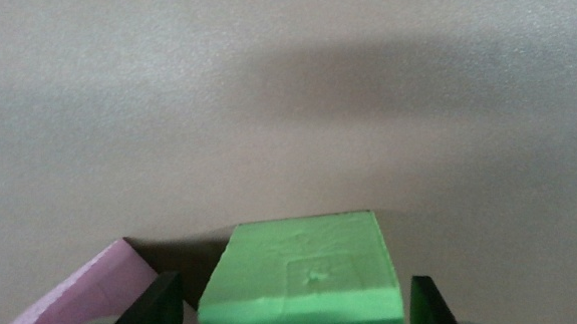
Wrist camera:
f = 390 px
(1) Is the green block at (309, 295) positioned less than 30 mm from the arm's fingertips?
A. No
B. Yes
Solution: A.
